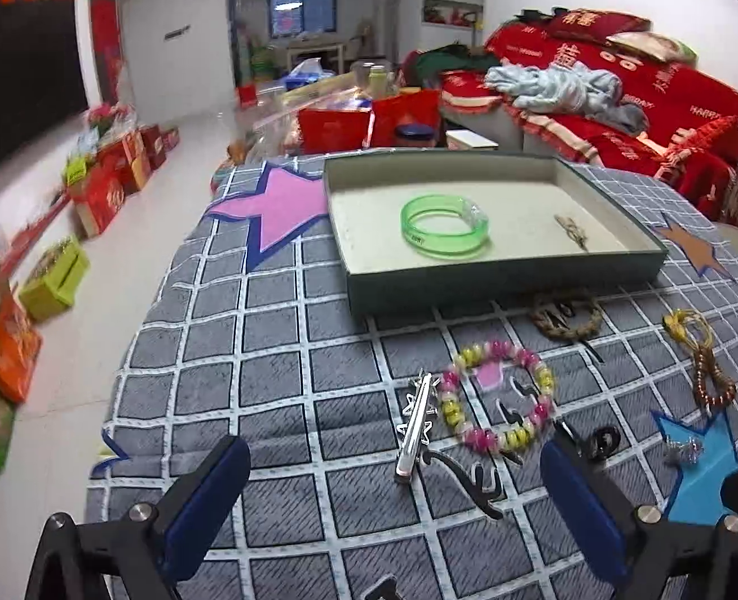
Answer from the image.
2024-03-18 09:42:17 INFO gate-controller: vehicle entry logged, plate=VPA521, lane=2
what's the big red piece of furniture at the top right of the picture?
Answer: a sofa
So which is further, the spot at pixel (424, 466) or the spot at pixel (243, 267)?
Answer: the spot at pixel (243, 267)
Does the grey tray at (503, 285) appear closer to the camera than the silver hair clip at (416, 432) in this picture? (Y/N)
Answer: N
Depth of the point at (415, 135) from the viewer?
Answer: ~70.9 cm
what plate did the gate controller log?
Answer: the logged plate was VPA521.
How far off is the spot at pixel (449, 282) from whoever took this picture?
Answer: ~21.2 cm
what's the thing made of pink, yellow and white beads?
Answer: it's a beaded bracelet.
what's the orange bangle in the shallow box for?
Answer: the bangle in the box is actually green, and it looks like something to wear on the wrist.
